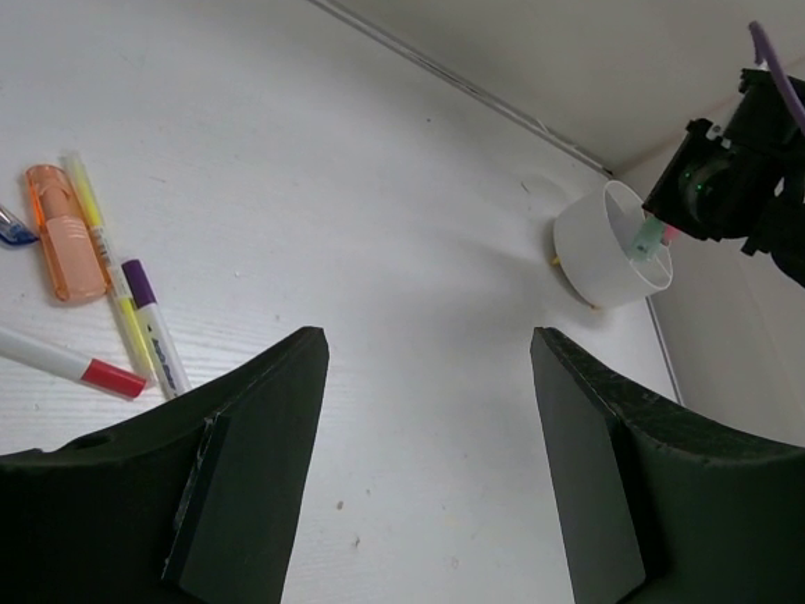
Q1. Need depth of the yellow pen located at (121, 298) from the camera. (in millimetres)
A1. 319 millimeters

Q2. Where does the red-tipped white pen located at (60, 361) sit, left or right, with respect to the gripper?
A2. left

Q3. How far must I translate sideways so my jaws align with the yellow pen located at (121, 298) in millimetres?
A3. left 187 millimeters

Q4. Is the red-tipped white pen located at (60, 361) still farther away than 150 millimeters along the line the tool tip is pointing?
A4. no

